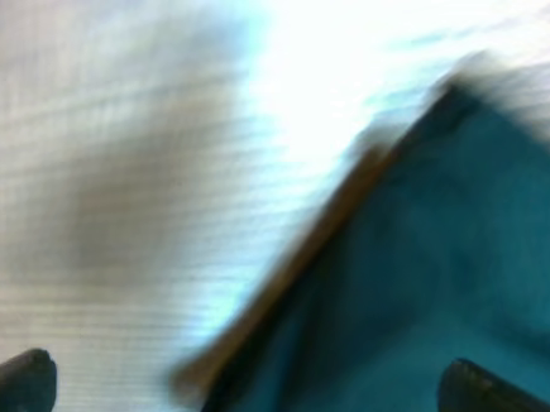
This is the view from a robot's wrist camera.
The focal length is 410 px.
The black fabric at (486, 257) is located 14.1 cm from the end effector's fingertips.
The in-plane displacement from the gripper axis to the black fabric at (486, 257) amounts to 10.7 cm right and 2.0 cm down.
